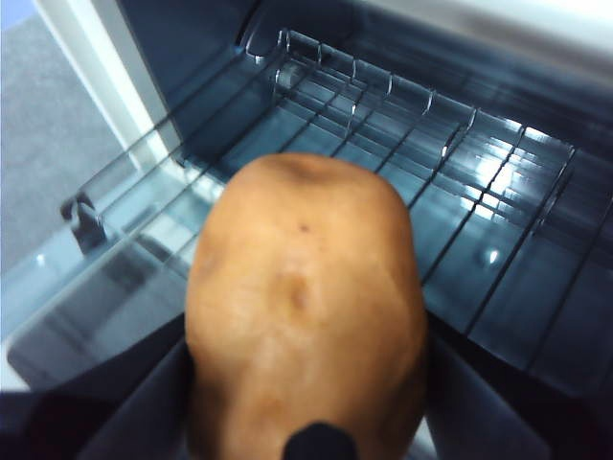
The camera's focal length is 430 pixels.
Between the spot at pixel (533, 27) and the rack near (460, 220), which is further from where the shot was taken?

rack near (460, 220)

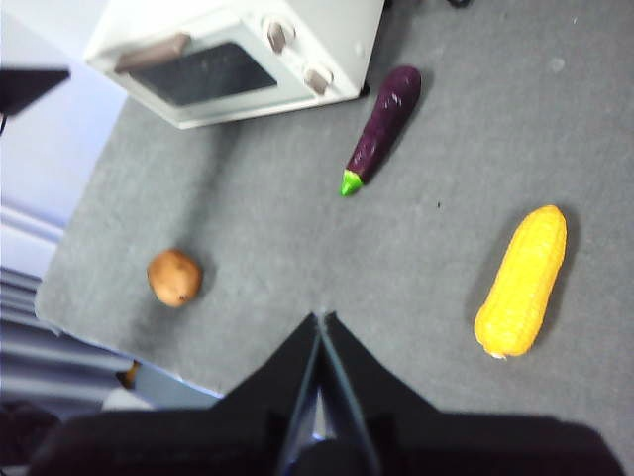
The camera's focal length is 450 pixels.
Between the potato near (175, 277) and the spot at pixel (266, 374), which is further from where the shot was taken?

potato near (175, 277)

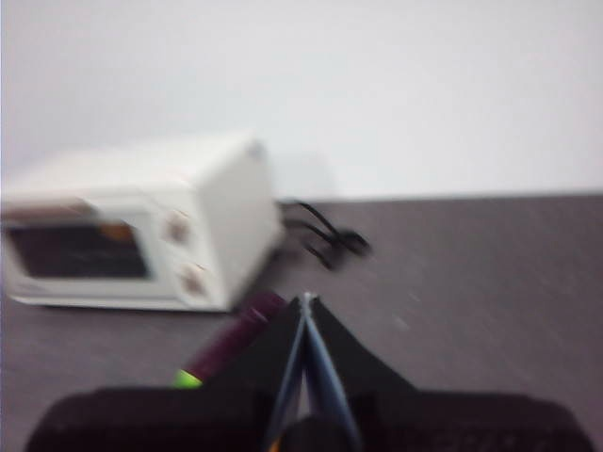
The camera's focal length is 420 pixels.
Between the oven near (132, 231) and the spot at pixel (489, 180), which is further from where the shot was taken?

spot at pixel (489, 180)

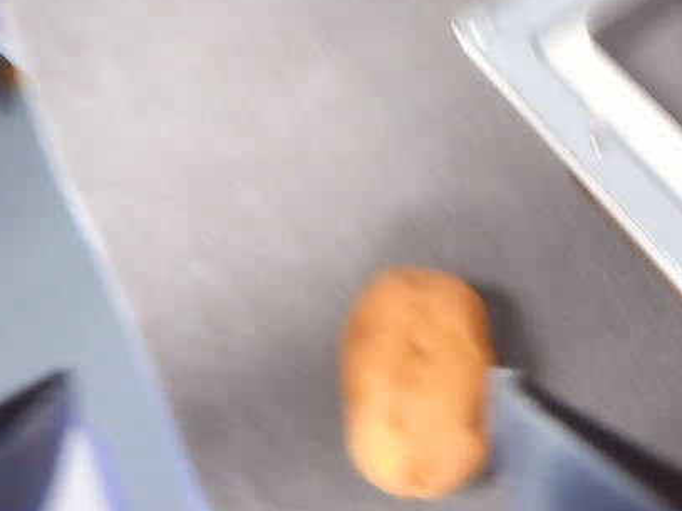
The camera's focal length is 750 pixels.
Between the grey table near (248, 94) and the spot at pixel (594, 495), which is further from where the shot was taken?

grey table near (248, 94)

